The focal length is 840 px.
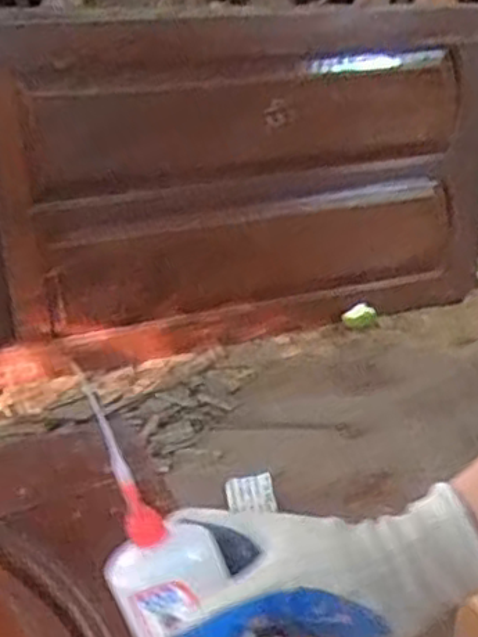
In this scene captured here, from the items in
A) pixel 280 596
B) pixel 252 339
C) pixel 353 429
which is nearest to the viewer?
pixel 280 596

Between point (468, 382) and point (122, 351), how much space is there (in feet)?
3.120

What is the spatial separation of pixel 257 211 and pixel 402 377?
599mm

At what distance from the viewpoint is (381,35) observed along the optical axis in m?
2.332

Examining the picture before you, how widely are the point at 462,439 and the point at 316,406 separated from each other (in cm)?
38.2

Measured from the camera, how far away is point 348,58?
7.510 feet

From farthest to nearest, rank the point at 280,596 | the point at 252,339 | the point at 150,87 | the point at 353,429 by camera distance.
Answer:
the point at 252,339
the point at 150,87
the point at 353,429
the point at 280,596

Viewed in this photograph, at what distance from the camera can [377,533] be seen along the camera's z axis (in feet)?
1.279

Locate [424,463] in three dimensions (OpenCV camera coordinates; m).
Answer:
(0.427, 0.331, 1.895)

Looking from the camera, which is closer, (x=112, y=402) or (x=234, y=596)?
(x=234, y=596)

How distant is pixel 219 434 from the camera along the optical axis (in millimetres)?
2038

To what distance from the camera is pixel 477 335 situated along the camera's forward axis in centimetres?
247.4

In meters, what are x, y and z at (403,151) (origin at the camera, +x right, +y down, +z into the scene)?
(0.463, -0.457, 2.445)

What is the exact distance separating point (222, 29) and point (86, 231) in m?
0.616

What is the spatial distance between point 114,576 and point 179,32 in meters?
1.998

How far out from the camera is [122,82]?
219.5 centimetres

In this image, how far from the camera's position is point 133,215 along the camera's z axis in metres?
2.303

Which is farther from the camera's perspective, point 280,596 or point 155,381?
point 155,381

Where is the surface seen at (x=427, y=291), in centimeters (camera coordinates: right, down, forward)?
(58.8, -7.9, 265.1)

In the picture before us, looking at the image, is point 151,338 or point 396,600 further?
point 151,338

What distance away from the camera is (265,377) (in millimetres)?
2320

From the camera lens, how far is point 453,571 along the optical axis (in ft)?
1.237

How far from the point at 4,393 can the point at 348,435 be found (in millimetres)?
925
